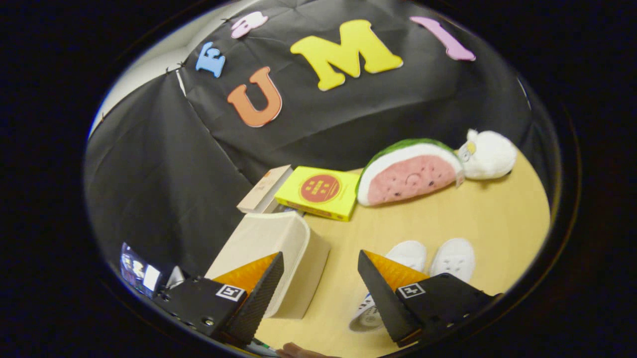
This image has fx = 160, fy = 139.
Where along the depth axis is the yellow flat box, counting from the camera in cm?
About 48.4cm.
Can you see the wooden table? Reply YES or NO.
YES.
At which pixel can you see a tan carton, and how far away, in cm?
[264, 190], 56.6cm
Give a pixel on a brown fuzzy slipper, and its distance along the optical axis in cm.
Not in view.
